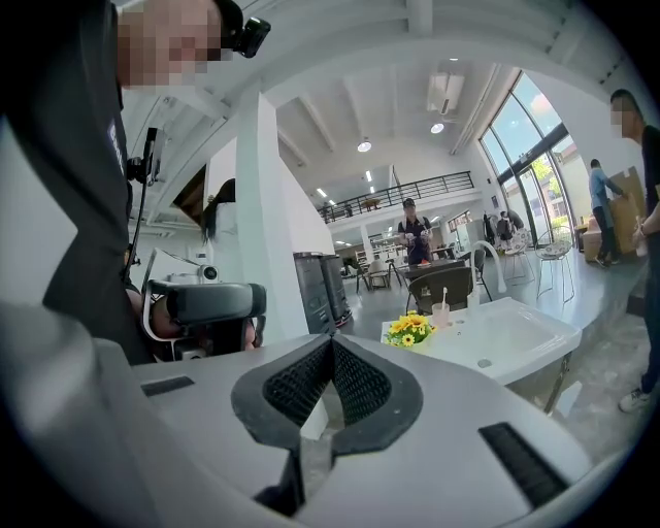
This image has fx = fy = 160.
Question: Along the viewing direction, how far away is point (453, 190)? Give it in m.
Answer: 5.08 metres.

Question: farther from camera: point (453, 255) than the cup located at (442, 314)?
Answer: Yes.

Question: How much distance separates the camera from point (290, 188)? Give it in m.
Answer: 2.88 metres.

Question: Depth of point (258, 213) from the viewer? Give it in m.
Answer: 0.79 metres.

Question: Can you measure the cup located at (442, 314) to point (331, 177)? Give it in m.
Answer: 6.78 metres.

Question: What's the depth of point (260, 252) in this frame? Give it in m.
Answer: 0.78 metres.

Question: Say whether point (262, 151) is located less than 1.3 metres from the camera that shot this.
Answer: Yes.

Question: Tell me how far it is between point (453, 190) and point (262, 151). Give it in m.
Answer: 7.14 metres.

